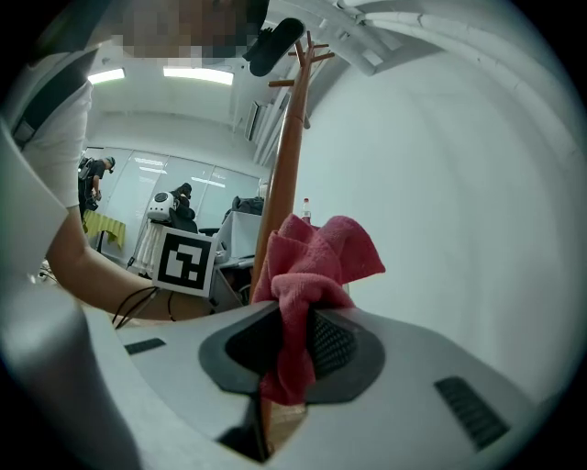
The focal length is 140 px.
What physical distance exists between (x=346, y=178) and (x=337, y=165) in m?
0.140

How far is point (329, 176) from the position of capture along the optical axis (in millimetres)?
832

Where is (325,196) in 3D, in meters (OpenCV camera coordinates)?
(0.153, -0.224, 0.839)

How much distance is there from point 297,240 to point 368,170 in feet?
2.135

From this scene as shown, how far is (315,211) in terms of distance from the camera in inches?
35.21

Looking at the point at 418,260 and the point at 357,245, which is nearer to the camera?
the point at 357,245

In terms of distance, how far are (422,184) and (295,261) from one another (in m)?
0.526

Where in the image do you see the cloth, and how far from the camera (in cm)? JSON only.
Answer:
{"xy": [317, 253], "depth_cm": 10.2}

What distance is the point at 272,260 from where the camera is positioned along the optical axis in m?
0.105

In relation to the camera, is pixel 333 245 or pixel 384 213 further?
pixel 384 213

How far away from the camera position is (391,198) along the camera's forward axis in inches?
18.52

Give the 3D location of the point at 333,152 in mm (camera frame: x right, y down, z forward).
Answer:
(221, -539, 843)

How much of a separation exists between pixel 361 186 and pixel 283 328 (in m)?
0.663

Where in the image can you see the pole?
(280, 155)

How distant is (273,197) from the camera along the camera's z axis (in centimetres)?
13.0

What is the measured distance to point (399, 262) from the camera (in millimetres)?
411

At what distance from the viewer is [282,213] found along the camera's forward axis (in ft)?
0.424

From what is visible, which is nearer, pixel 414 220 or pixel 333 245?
pixel 333 245

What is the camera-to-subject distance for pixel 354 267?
11.3cm
